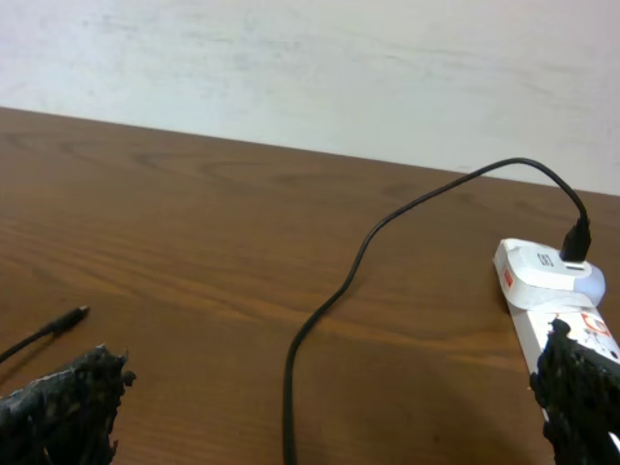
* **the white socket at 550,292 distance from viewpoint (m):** 0.307
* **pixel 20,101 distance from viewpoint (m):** 0.661
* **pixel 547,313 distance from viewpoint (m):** 0.311
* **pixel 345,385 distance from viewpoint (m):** 0.283
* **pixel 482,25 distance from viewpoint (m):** 0.494
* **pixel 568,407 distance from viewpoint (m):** 0.083
